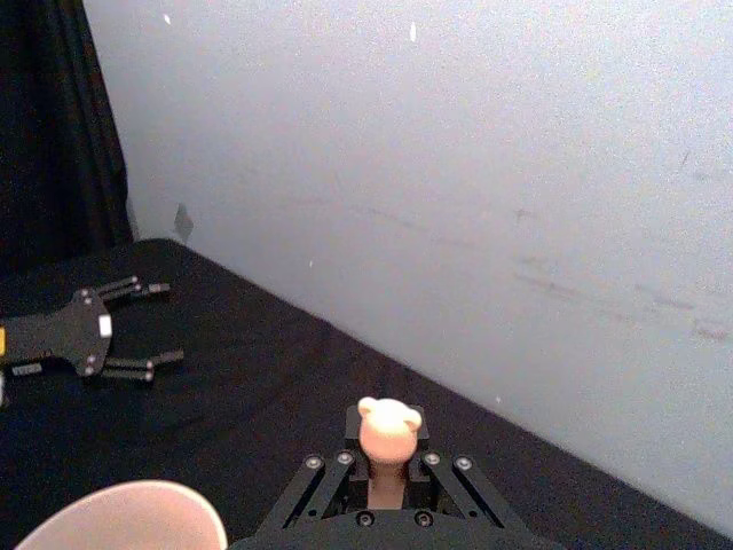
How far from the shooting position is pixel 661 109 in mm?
306

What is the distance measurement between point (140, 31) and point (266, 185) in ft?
1.128

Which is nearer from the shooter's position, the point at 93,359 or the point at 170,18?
the point at 93,359

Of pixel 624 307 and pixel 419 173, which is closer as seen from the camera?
pixel 624 307

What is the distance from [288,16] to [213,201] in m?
0.325

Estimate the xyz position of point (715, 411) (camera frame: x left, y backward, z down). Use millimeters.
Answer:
(-273, -347, 106)

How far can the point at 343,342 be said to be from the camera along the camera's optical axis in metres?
0.582

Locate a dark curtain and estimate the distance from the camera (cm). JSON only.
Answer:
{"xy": [50, 126], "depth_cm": 82.8}

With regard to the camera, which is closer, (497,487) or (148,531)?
(148,531)

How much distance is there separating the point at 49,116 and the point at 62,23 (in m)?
0.162

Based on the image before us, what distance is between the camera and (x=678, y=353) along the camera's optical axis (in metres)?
0.350

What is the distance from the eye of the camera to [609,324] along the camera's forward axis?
0.378 m

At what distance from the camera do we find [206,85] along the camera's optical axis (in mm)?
634

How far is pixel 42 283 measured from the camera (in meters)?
0.705

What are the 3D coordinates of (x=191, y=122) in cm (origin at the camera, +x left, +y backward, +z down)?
(26.4, -68.8, -23.5)

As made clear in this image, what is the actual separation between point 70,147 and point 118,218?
15.9 centimetres

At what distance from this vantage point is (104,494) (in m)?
0.302

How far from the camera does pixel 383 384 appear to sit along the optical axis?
512 mm
